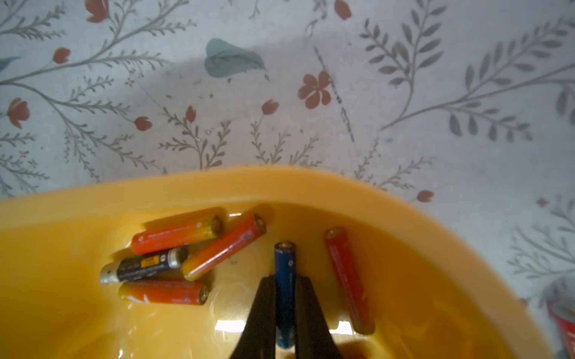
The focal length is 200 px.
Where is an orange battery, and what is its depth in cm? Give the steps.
Position in the image: (200, 263)
Edges: (183, 274), (263, 221)
Apparent size = √((263 − 183)² + (274 − 221)²) = 96 px
Physical size ≈ 4.5 cm
Distance from the camera = focal length × physical size / apparent size = 200 × 4.5 / 96 = 9.4 cm
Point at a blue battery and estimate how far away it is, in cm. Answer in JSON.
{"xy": [284, 248], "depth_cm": 8.9}
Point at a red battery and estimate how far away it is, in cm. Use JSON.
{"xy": [336, 240], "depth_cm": 9.2}
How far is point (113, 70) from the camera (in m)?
0.111
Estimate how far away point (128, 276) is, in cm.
9.9
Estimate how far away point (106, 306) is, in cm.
10.7
